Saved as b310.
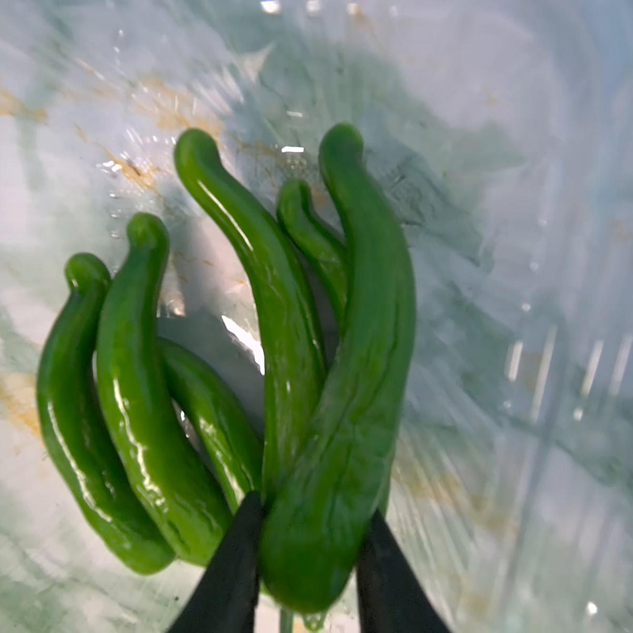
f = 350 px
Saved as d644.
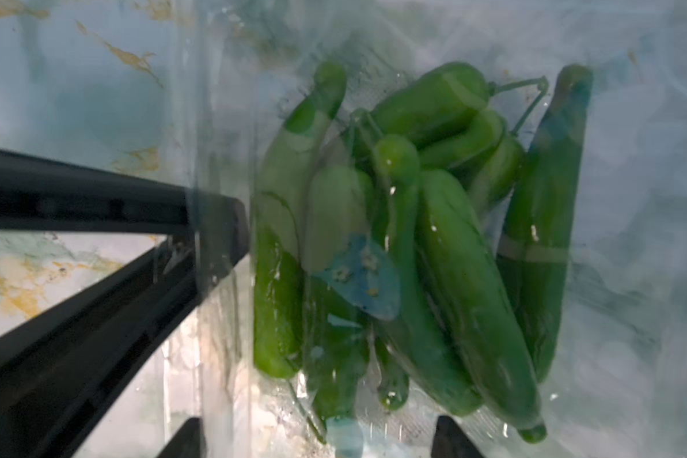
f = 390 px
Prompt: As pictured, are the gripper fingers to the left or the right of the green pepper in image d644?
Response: Left.

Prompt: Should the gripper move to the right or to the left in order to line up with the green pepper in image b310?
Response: Left.

